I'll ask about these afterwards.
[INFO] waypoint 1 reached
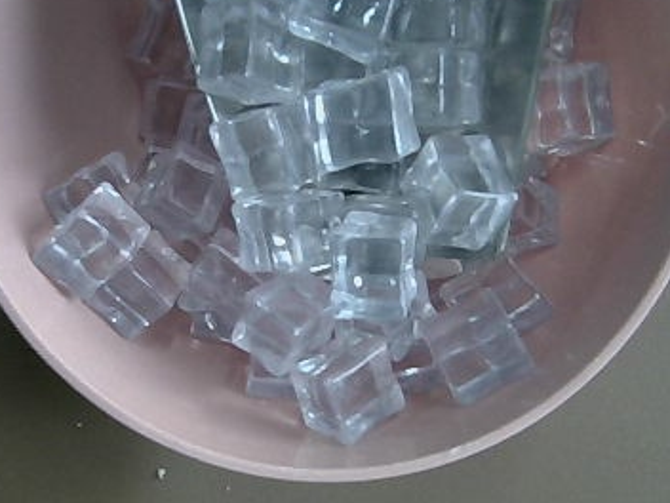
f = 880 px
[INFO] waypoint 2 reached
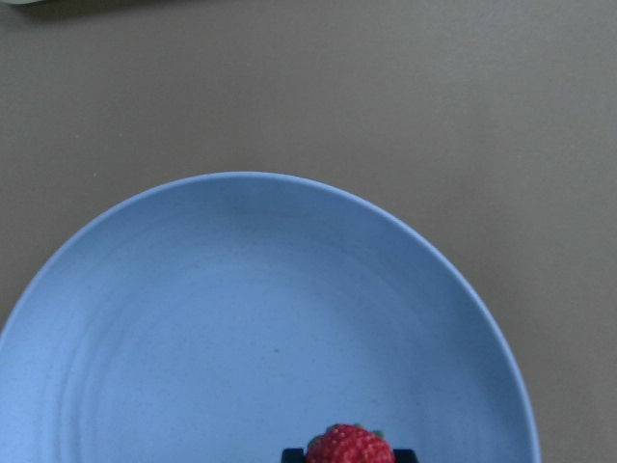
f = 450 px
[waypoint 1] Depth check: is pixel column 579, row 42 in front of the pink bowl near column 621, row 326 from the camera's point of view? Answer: no
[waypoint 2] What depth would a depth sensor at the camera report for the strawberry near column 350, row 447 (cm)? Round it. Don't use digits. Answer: eleven centimetres
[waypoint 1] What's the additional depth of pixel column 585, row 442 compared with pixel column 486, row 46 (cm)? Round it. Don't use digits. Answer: nine centimetres
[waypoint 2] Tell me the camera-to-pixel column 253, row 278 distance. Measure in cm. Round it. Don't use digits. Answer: twenty-one centimetres
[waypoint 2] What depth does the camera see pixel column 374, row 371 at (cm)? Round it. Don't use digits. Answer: nineteen centimetres
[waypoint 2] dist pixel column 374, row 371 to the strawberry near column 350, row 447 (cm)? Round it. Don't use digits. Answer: eight centimetres
